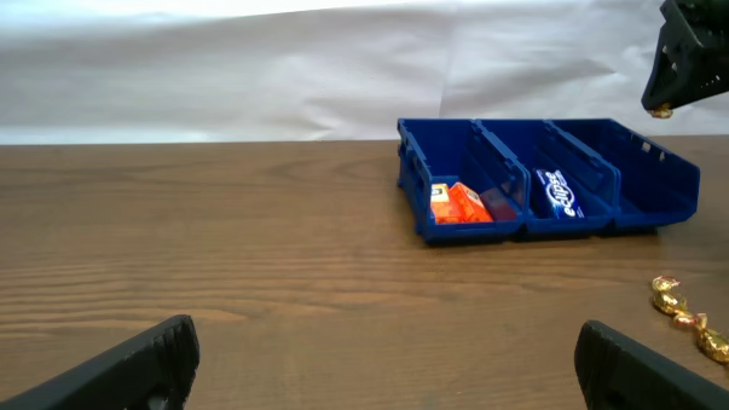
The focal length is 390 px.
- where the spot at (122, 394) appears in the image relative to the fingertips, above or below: below
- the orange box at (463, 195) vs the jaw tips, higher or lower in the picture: higher
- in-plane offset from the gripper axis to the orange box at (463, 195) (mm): 71 right, 112 down
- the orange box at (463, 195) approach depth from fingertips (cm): 31
